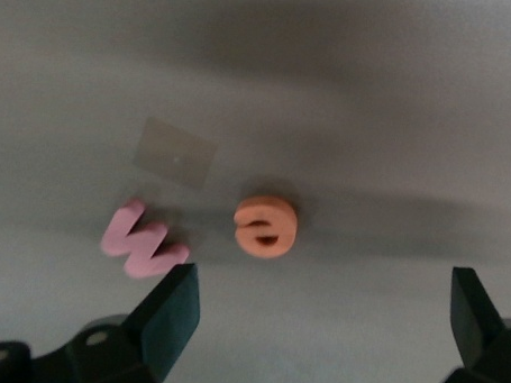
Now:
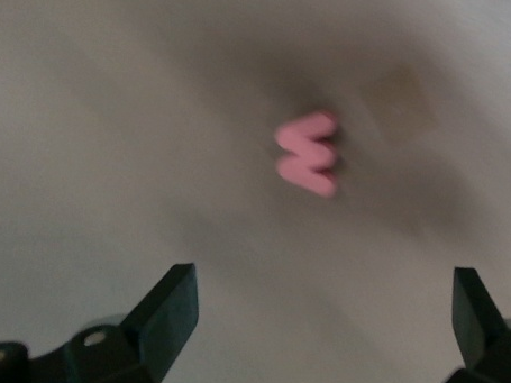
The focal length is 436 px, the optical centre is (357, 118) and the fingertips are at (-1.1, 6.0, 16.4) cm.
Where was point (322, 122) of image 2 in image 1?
[124, 216]
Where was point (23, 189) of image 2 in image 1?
out of view
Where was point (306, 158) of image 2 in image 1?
[138, 252]
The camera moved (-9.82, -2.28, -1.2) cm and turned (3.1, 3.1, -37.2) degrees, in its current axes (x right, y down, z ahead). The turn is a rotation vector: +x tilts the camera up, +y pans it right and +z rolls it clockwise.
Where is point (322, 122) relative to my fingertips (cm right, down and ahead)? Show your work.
In image 1: (124, 216)
Lens distortion: small
Without the rotation = (124, 216) rotated by (-3.1, -3.1, 37.2) degrees = (73, 68)
Parallax in x = 73 - 322 = -249 px
Pixels from centre = 73 - 357 = -284 px
Depth = (focal length * move right - pixels from centre * move ahead) / parallax = (436 * (-9.82) - (-284) * (-1.2)) / (-249) = (-4281.52 - 340.8) / (-249) = -4622.32 / (-249) = 18.6 cm
Right of the camera = (x - centre x) * depth / focal length = (322 - 357) * 18.6 / 436 = -1.5 cm
Down from the camera = (y - centre y) * depth / focal length = (122 - 118) * 18.6 / 436 = 0.2 cm
From the fingertips = (right, down, depth) - fingertips = (-1.5, 0.2, 18.6) - (-1.1, 6.0, 16.4) = (-0.4, -5.8, 2.2) cm
Between the fingers? no
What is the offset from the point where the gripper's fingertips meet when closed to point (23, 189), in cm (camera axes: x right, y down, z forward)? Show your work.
In image 1: out of view, so can't triangulate
Depth by eye ≈ 21.8 cm
Right of the camera ≈ -17.0 cm
Down from the camera ≈ 3.6 cm
From the fingertips = (right, down, depth) - fingertips = (-17.0, 3.6, 21.8) - (-1.1, 6.0, 16.4) = (-15.9, -2.4, 5.4) cm
Between the fingers? no
